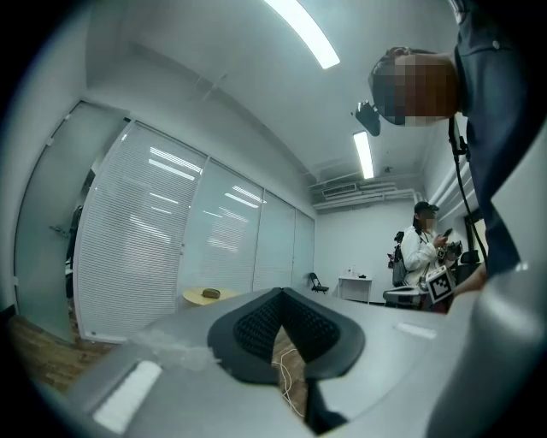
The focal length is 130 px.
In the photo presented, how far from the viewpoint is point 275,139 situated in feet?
7.92

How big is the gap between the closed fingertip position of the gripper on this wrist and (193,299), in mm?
1279

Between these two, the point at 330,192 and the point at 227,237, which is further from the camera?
the point at 330,192

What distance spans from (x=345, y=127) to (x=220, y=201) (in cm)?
245.0

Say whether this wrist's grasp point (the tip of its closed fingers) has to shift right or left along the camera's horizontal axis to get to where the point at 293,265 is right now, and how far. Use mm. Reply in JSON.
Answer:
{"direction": "right", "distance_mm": 364}

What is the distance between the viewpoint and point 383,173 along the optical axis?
262.4cm

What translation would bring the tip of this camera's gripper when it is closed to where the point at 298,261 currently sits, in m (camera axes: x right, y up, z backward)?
(0.509, -0.886, -2.837)

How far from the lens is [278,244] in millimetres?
2455

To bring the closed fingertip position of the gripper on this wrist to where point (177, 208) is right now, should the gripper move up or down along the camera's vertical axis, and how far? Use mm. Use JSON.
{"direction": "up", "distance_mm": 203}

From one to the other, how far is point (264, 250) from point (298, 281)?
4.497ft

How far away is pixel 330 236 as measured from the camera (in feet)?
11.63

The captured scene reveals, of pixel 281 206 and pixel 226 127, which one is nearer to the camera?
pixel 226 127

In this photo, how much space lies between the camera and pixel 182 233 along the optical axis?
125.8 cm

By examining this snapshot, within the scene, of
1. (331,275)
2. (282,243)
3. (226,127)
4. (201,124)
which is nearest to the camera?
(201,124)

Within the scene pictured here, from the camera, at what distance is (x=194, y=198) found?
139.4cm

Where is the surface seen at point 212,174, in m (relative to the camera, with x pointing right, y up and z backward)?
(-0.877, 0.637, -1.595)

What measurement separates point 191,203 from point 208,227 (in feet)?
1.18

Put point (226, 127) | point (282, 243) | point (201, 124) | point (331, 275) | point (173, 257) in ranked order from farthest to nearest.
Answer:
point (331, 275)
point (282, 243)
point (226, 127)
point (201, 124)
point (173, 257)

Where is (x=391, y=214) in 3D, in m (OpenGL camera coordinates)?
(3.019, 0.193, -2.724)

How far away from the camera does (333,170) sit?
3.02 m

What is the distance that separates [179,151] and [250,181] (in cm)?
116.2

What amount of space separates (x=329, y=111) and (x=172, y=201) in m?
2.58

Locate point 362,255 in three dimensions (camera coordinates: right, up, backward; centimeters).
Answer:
(223.0, -87.7, -293.4)

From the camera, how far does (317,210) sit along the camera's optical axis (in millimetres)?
3992

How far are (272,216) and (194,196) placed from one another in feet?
4.53

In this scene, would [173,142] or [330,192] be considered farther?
[330,192]

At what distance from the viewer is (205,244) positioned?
145.1 centimetres
